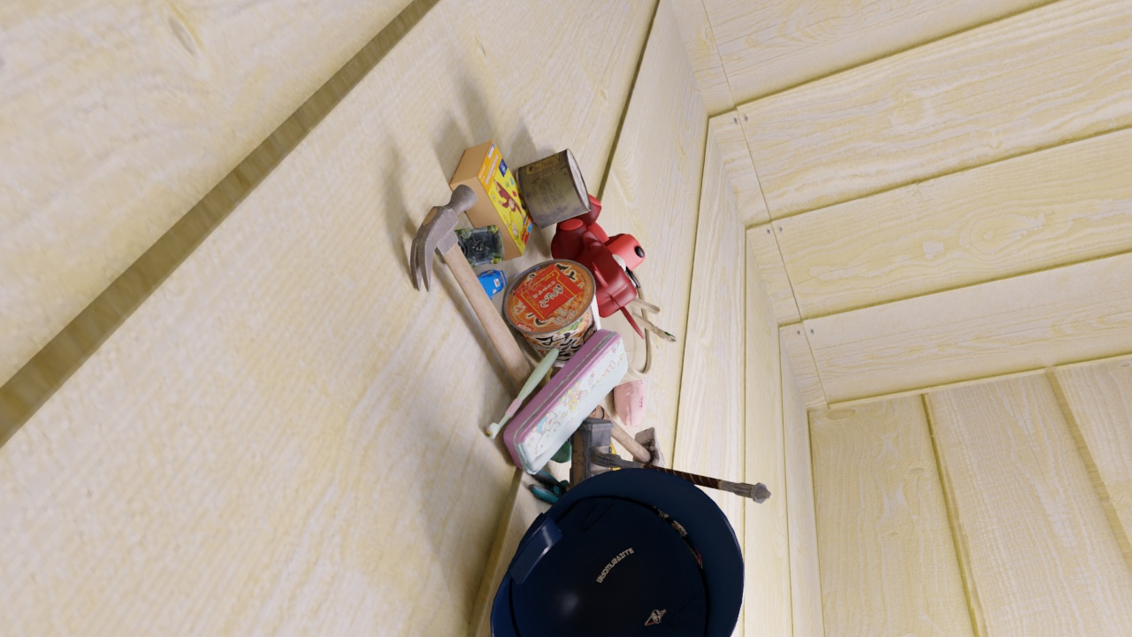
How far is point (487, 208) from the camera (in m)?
1.029
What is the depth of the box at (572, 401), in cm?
101.9
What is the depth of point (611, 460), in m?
0.924
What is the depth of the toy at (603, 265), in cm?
117.0
